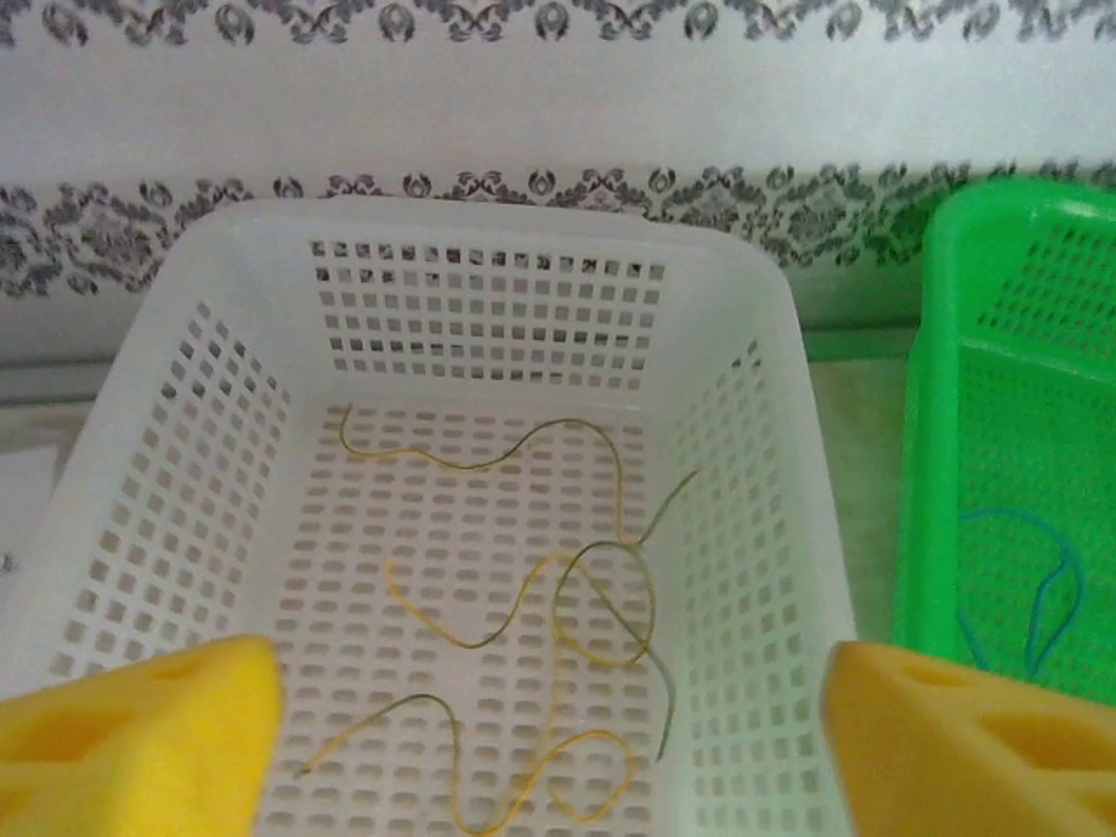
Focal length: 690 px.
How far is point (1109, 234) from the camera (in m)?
0.348
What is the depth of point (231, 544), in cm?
30.2
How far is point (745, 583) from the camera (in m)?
0.261
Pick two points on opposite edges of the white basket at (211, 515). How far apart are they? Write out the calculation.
True span ~ 26.5 cm
Edge pixels: (48, 515), (835, 520)
Span in pixels = sqrt((835 - 48)**2 + (520 - 515)**2) = 787 px
